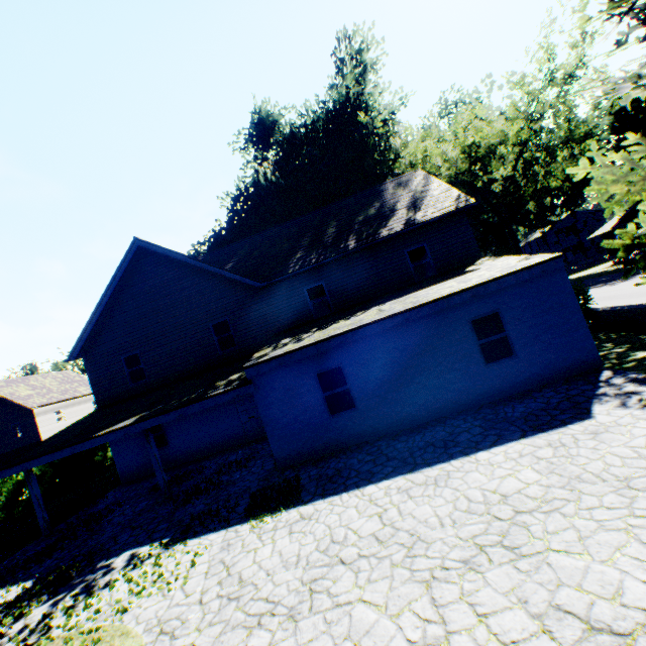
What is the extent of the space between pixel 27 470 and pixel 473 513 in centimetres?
1520

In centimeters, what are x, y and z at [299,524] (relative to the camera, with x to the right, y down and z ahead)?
(-49, 416, 667)

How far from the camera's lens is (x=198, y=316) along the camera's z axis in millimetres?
16031

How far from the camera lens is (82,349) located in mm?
16734

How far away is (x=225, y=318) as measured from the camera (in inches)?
625

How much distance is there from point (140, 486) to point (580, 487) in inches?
638

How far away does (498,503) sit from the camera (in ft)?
17.1

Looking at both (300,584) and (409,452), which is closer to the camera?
(300,584)

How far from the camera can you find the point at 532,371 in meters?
9.56

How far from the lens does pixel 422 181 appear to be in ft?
59.9

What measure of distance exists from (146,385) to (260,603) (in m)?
14.0

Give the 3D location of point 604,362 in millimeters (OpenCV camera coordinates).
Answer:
(8343, 1183, 9586)

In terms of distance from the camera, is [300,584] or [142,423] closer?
[300,584]

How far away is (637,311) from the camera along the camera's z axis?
1155cm

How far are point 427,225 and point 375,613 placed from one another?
1403 cm

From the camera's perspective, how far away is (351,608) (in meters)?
4.21

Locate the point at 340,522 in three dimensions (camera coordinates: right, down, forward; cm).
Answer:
(34, 384, 622)

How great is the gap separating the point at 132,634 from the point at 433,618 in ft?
15.9

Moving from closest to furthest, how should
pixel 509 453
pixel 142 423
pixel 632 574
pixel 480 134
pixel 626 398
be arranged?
pixel 632 574, pixel 509 453, pixel 626 398, pixel 142 423, pixel 480 134

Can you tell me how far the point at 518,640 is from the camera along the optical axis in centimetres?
317

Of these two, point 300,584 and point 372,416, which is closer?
point 300,584

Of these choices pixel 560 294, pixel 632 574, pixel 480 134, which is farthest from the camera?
pixel 480 134

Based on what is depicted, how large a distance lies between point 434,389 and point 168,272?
13.7m
